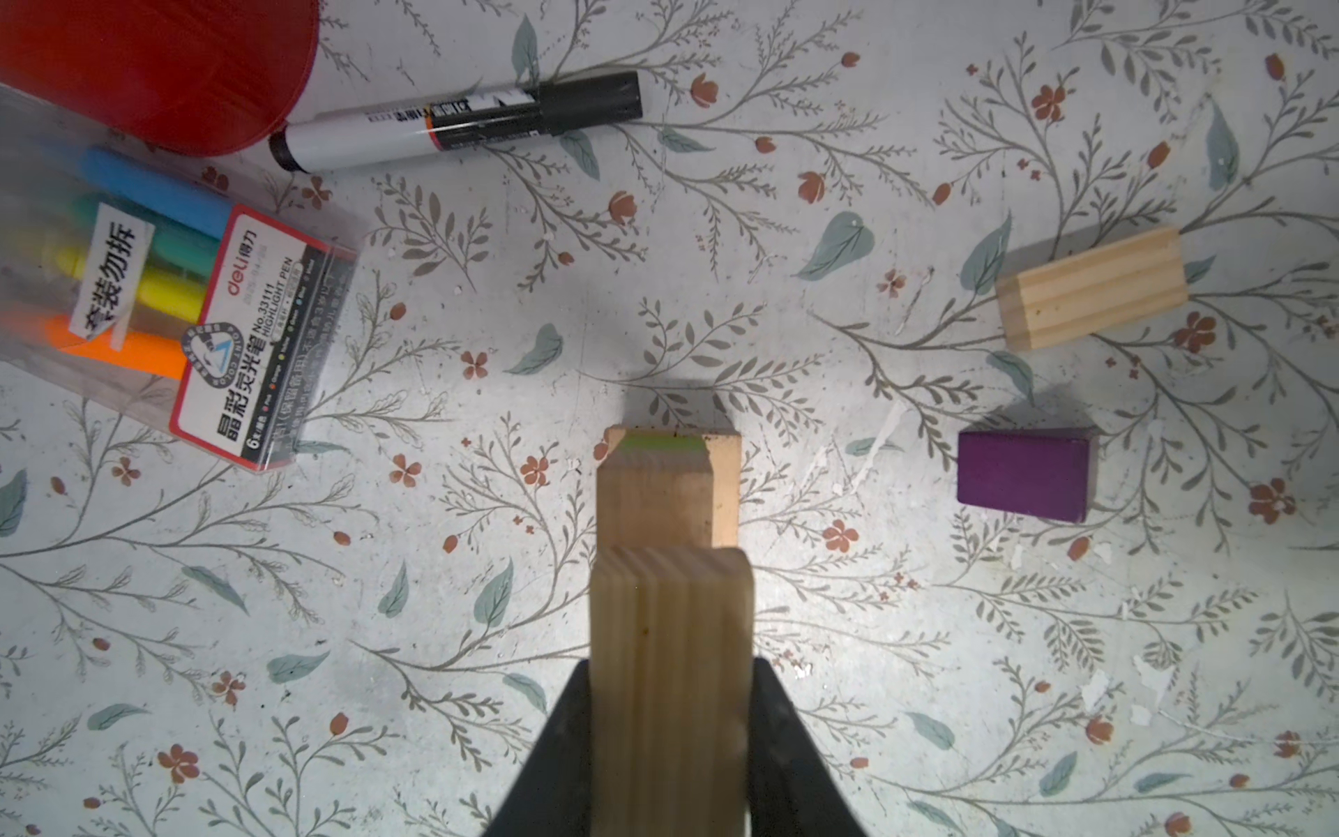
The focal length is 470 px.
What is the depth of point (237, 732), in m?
0.224
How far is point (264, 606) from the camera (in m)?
0.218
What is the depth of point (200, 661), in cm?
22.1
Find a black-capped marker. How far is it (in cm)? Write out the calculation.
Position in the image: (457, 119)
Edge pixels: (271, 153), (640, 92)
Span in the image = sqrt((640 - 271)^2 + (153 - 92)^2) = 374 px
Actual span ≈ 14.5 cm
Distance from the camera = focal length * actual span / span in the image = 470 * 14.5 / 374 = 18.2 cm
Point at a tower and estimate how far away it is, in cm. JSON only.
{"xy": [667, 499], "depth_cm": 11.6}
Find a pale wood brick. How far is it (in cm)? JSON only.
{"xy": [670, 616], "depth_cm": 8.2}
